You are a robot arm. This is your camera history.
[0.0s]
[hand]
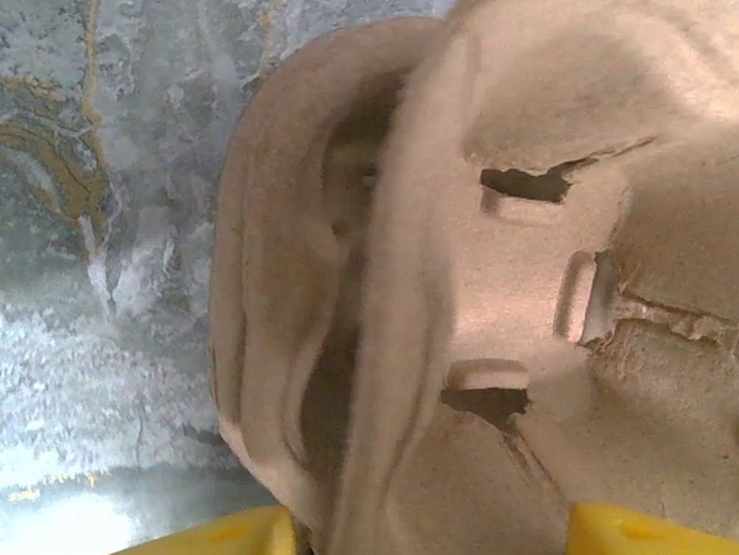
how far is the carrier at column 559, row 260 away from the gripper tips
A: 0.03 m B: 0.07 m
B
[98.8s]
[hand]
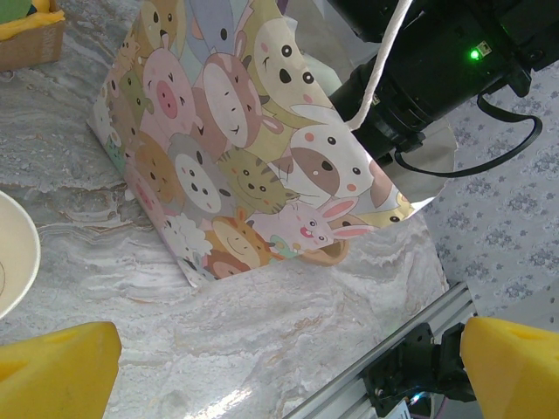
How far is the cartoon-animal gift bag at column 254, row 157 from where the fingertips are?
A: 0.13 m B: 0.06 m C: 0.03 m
A
